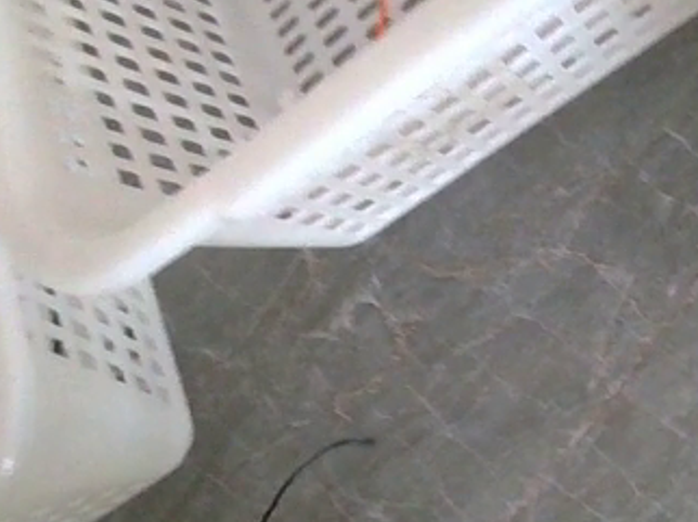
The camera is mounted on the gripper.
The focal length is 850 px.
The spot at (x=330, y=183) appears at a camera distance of twenty-three centimetres.
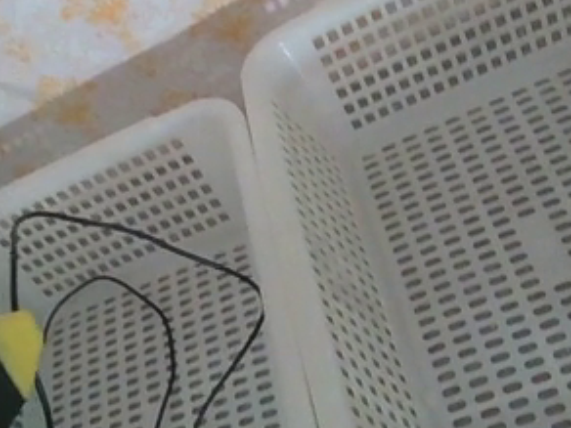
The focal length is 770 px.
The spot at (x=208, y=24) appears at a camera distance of fifty-seven centimetres.
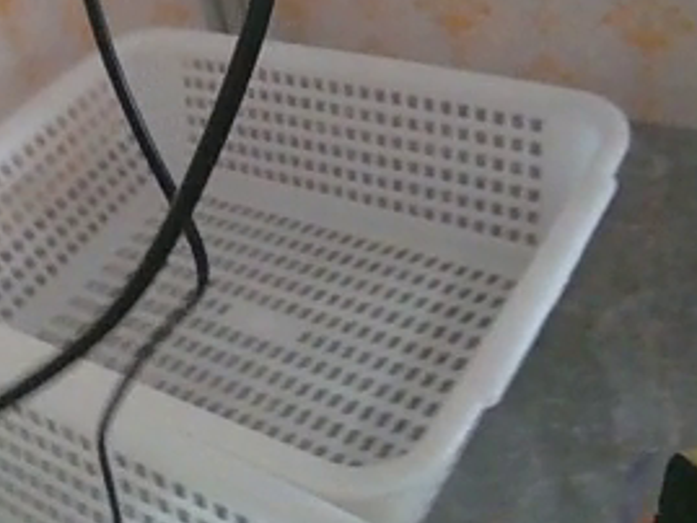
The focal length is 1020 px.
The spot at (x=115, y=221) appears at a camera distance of sixty-seven centimetres.
